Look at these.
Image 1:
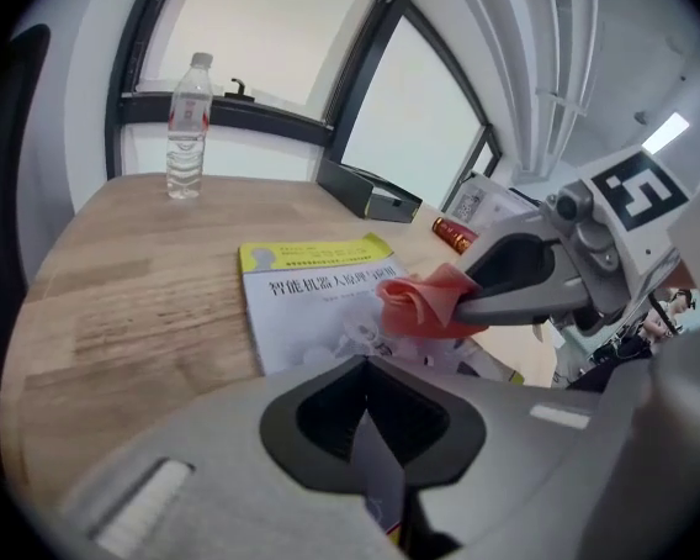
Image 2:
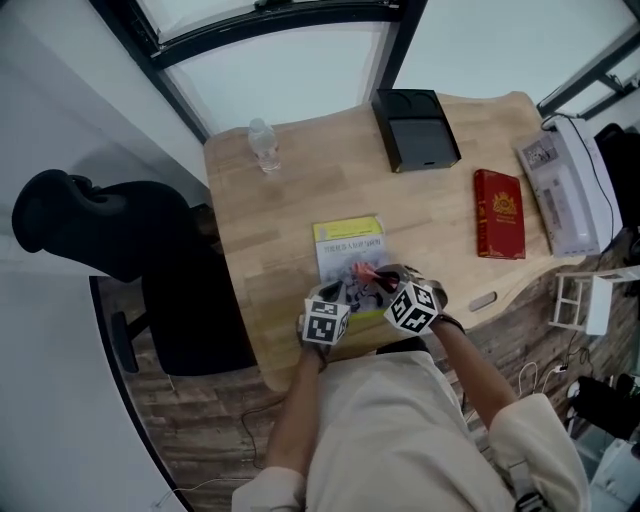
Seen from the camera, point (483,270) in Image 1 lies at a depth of 0.13 m.
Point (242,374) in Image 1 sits 0.11 m from the camera.
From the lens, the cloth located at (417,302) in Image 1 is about 0.12 m away.
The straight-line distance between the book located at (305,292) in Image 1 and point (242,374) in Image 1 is 0.08 m.
